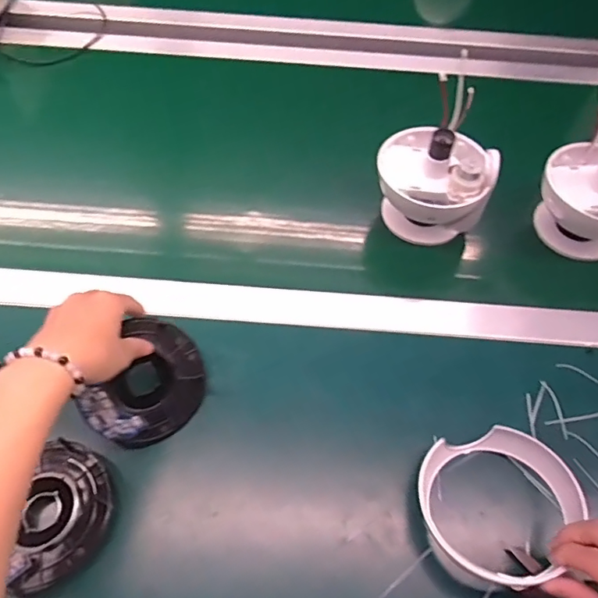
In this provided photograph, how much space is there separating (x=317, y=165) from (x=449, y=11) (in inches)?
21.41

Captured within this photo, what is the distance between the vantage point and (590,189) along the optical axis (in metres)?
0.516

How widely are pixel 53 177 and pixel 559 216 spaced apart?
37.87 inches

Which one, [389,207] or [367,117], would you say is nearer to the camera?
[389,207]

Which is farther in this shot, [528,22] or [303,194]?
[528,22]

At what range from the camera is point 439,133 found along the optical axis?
19.32 inches

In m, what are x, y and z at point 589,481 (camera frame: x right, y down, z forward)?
(0.250, 0.156, 0.428)

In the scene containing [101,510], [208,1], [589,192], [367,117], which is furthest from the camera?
[208,1]

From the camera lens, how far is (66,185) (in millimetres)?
1095

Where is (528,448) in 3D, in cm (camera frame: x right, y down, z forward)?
(18.7, 12.2, 40.7)

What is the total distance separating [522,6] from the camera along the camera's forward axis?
1.057 meters

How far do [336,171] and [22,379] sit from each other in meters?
0.626

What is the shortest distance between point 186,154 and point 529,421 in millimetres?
783

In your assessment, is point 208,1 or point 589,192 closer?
point 589,192

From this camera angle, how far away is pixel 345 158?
2.657 ft

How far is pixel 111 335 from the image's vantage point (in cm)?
37.6

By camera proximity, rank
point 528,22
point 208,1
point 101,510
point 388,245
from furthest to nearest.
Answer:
point 208,1
point 528,22
point 388,245
point 101,510

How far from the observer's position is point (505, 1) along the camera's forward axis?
1.106m

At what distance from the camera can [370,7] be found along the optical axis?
1.255 metres

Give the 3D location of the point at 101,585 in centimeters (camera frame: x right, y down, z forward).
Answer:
(-15.3, 22.2, 40.4)

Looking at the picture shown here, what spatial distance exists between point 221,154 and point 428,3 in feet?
1.931

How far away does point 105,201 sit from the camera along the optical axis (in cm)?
110.2

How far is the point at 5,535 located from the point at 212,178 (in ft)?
2.642
